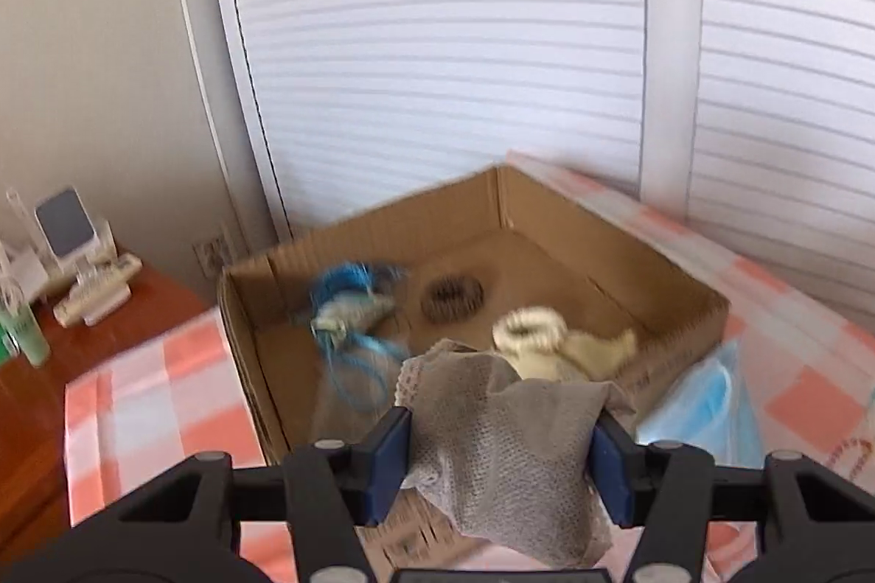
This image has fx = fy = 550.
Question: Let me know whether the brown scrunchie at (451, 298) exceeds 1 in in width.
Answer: Yep.

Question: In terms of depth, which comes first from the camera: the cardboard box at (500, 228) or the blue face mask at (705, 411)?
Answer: It's the blue face mask.

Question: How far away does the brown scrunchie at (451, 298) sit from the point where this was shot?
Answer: Close to 39.4 cm.

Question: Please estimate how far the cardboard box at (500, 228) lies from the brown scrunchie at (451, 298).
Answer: 11.9 cm

